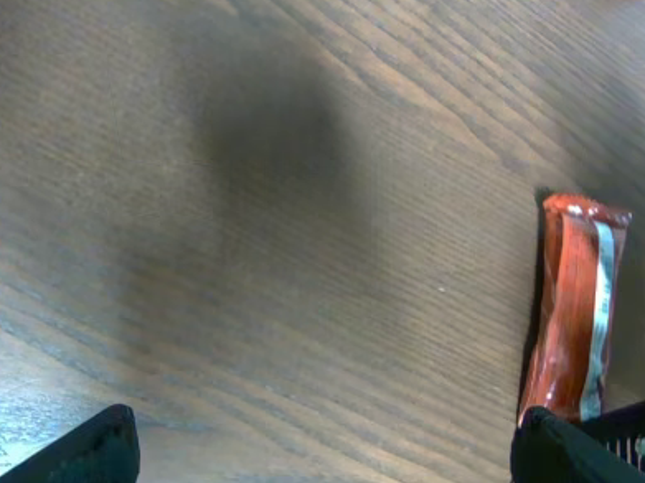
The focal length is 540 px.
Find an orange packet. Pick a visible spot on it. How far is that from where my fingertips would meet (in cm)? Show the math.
Where the fingertips would meet: at (317, 435), depth ≈ 9.5 cm
Orange packet: at (584, 244), depth ≈ 29.0 cm
Ahead = object depth − fingertip depth = 29.0 − 9.5 = 19.5 cm
Right of the fingertips ≈ 14.3 cm
Down from the fingertips ≈ -3.4 cm
Distance = √(ahead² + right² + down²) = √(19.5² + 14.3² + (-3.4)²) = 24.4 cm
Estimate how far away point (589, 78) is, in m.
0.34
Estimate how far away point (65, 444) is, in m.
0.08
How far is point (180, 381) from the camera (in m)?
0.22
